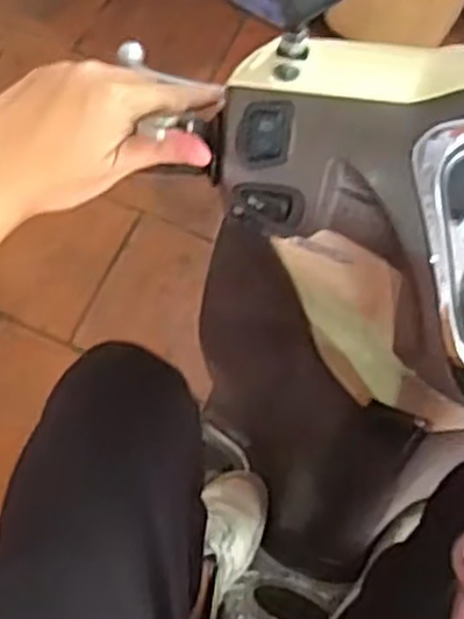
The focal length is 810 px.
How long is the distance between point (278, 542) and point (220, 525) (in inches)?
4.12

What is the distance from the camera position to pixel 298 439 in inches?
37.24

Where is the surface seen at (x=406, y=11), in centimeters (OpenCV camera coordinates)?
(34.1, -58.0, 152.0)

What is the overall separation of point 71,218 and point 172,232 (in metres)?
0.194

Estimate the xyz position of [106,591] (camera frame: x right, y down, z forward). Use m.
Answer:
(-0.073, 0.163, 0.504)

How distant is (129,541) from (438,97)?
0.325m

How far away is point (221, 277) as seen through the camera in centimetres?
83.0

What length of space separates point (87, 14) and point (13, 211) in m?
1.480

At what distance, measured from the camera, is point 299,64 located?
449mm

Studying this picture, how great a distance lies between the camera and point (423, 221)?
42.0cm

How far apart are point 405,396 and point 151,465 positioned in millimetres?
309

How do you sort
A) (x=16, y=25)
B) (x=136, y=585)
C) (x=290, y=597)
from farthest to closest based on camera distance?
(x=16, y=25), (x=290, y=597), (x=136, y=585)

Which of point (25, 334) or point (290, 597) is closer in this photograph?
point (290, 597)

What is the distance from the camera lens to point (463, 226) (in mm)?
434

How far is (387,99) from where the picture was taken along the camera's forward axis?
430mm

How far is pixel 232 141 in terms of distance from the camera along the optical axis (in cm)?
44.0

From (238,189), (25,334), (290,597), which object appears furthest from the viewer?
(25,334)

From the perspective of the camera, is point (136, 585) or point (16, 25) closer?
point (136, 585)

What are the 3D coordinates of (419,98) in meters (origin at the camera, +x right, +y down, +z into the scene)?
(0.101, -0.114, 0.426)

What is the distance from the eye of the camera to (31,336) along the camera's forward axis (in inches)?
57.89

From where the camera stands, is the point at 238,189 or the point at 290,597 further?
the point at 290,597

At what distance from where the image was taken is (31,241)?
58.30 inches

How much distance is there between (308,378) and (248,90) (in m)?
0.477
